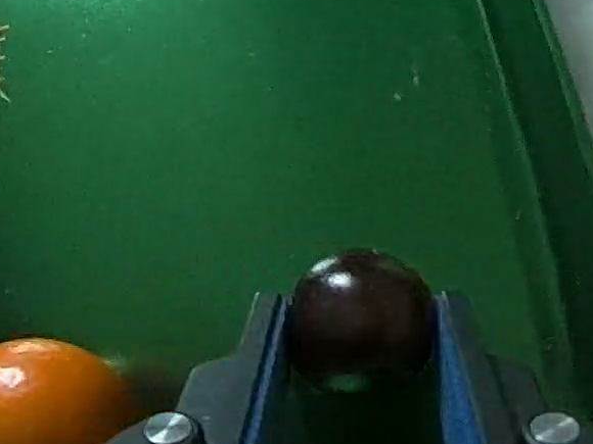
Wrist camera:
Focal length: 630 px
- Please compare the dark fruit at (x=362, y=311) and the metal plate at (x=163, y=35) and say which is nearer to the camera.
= dark fruit
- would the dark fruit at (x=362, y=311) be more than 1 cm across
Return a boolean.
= true
